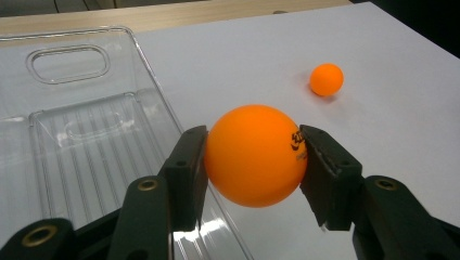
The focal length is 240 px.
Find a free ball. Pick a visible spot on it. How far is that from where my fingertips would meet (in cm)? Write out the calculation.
Where the fingertips would meet: pixel (250, 145), depth ≈ 11.4 cm
Free ball: pixel (326, 79), depth ≈ 28.2 cm
Ahead = object depth − fingertip depth = 28.2 − 11.4 = 16.8 cm
Right of the fingertips ≈ 10.6 cm
Down from the fingertips ≈ -6.8 cm
Straight-line distance = √(ahead² + right² + down²) = √(16.8² + 10.6² + (-6.8)²) = 21.0 cm
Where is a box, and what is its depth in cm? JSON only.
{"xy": [81, 134], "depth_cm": 20.7}
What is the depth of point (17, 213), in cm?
16.3
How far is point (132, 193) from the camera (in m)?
0.065
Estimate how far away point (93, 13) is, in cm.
34.6
